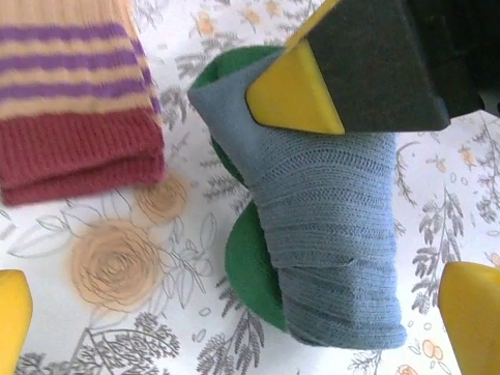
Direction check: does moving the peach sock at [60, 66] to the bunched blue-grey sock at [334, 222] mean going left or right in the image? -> Right
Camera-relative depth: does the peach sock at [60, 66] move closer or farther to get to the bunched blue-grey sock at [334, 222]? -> Closer
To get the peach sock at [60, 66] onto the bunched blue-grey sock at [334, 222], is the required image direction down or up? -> Down
